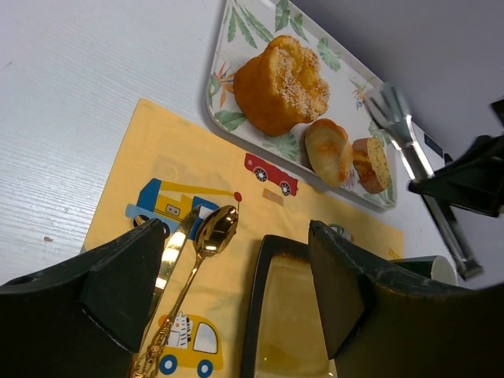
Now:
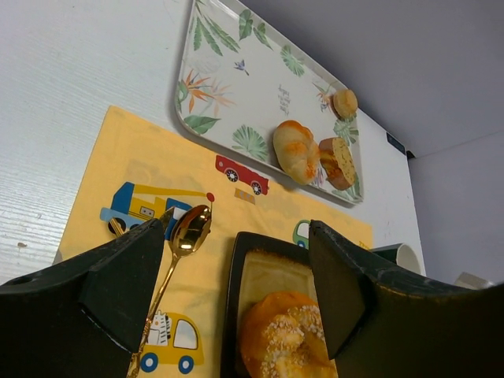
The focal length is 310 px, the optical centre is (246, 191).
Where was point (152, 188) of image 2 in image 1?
[179, 185]
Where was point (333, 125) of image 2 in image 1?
[368, 124]
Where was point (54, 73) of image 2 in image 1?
[86, 64]
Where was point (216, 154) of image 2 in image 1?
[245, 152]
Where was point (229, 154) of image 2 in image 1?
[259, 152]
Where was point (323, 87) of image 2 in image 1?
[359, 84]
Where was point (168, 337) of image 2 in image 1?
[188, 340]
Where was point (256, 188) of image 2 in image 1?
[285, 189]
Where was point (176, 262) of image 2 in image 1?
[199, 263]
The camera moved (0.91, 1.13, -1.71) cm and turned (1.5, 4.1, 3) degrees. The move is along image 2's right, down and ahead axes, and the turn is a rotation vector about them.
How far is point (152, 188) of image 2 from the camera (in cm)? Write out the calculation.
Same point in image 1: (179, 185)
Lens distortion: small
With the camera's turn undone = (179, 185) rotated by (-1.5, -4.1, -3) degrees = (155, 197)
Disparity in y = 197 - 188 = 9 px, too small to triangulate
Depth by eye ≈ 36.9 cm
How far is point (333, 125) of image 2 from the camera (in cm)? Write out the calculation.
Same point in image 1: (368, 124)
Lens distortion: small
With the camera's turn undone = (368, 124) rotated by (-1.5, -4.1, -3) degrees = (339, 128)
Disparity in x = 339 - 333 = 6 px, too small to triangulate
Depth by eye ≈ 67.7 cm
